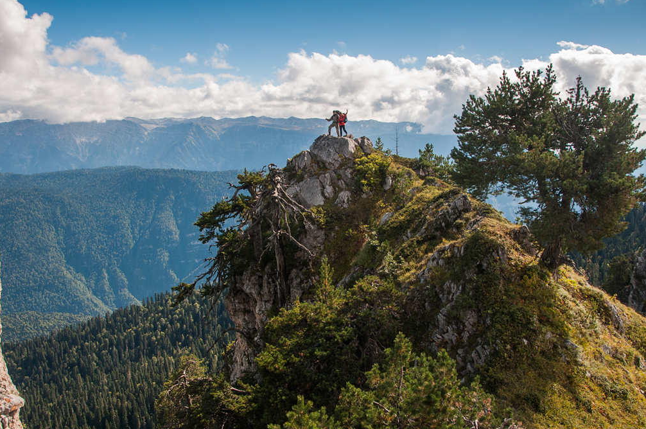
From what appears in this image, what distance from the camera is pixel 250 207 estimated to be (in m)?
23.0

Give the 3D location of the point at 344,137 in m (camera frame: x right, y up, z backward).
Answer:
(2.26, 8.29, -35.71)

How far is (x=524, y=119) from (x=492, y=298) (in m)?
12.5

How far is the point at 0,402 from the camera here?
61.5 feet

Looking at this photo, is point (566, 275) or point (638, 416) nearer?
point (638, 416)

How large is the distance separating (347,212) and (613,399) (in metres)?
20.3

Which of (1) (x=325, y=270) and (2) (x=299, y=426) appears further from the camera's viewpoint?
(1) (x=325, y=270)

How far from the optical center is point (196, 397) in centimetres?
1876

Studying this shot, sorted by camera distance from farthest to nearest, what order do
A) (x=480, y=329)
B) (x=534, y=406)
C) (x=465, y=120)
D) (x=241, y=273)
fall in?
1. (x=241, y=273)
2. (x=465, y=120)
3. (x=480, y=329)
4. (x=534, y=406)

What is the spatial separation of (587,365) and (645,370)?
3.94 meters

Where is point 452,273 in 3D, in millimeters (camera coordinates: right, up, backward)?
(6575, -2987, -17185)

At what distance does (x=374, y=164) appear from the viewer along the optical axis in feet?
103

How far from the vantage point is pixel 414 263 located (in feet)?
66.5

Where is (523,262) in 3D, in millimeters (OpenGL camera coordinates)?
(9988, -2386, -16869)

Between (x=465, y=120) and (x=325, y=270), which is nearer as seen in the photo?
(x=325, y=270)

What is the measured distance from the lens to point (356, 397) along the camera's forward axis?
35.4 feet

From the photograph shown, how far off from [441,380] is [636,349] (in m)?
14.0

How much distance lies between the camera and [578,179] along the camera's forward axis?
17081 mm

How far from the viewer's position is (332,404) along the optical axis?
13422mm

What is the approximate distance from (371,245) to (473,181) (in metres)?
8.12

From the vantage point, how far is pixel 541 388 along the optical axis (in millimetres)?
12775

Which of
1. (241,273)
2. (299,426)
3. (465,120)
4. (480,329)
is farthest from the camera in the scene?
(241,273)

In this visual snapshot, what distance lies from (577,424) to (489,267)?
21.4ft
